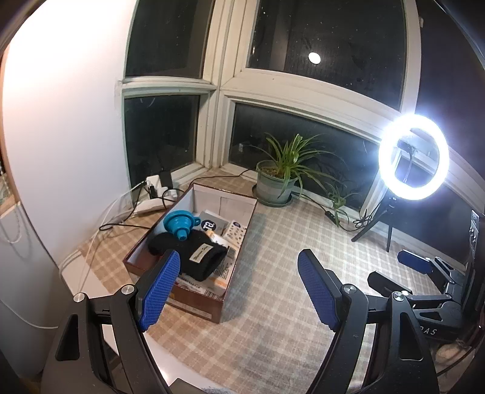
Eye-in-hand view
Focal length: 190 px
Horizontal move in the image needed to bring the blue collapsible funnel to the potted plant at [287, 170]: right.
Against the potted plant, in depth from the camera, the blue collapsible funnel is closer.
